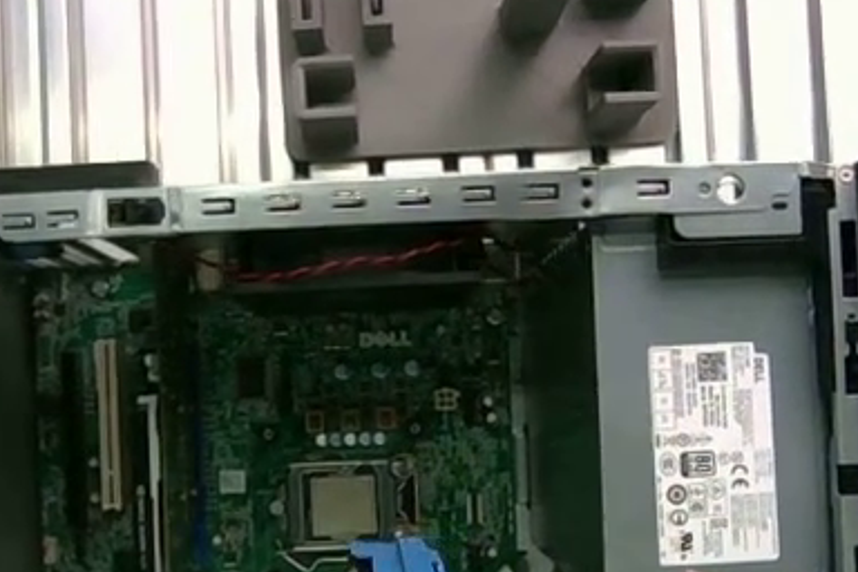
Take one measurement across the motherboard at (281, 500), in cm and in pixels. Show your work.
Actual size: about 24.1 cm
Edge pixels: (43, 507), (515, 495)
Size in the image = sqrt((515 - 43)^2 + (507 - 495)^2) = 472 px
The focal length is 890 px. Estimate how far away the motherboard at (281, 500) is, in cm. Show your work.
Depth = focal length * actual size / size in the image = 890 * 24.1 / 472 = 45.4 cm
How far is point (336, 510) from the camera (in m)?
0.446
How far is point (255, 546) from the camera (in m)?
0.450
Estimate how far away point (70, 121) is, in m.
0.471
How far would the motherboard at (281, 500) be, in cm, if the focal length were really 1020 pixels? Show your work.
Depth = focal length * actual size / size in the image = 1020 * 24.1 / 472 = 52.1 cm
